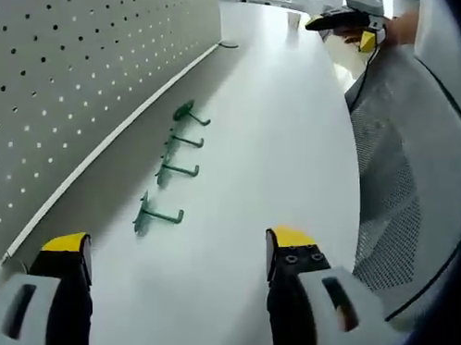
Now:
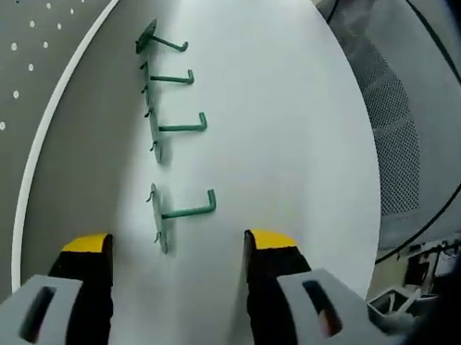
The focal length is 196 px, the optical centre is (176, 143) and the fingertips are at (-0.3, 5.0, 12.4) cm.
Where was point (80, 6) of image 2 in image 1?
[138, 85]
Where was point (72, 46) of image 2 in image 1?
[124, 115]
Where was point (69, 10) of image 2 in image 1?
[128, 88]
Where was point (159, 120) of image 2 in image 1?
[169, 163]
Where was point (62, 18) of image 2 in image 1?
[121, 92]
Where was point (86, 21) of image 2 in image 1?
[141, 97]
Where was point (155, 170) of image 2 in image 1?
[154, 188]
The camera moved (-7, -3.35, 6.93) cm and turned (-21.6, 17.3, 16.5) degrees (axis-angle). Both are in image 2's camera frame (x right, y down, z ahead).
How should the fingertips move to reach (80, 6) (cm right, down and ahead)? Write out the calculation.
In image 1: (138, 85)
Lens distortion: too large to triangulate
Depth by eye ≈ 15.2 cm
Right of the camera ≈ -10.3 cm
Down from the camera ≈ -14.5 cm
Offset = (right, down, depth) − fingertips = (-10.3, -14.5, 15.2) − (-0.3, 5.0, 12.4) = (-10.0, -19.5, 2.8) cm
Is that point where the fingertips would close? no
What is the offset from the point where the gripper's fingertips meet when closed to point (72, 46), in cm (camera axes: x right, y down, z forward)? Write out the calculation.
In image 1: (124, 115)
Lens distortion: too large to triangulate
Depth by eye ≈ 16.4 cm
Right of the camera ≈ -10.8 cm
Down from the camera ≈ -10.0 cm
Offset = (right, down, depth) − fingertips = (-10.8, -10.0, 16.4) − (-0.3, 5.0, 12.4) = (-10.5, -15.0, 4.0) cm
Is that point where the fingertips would close? no
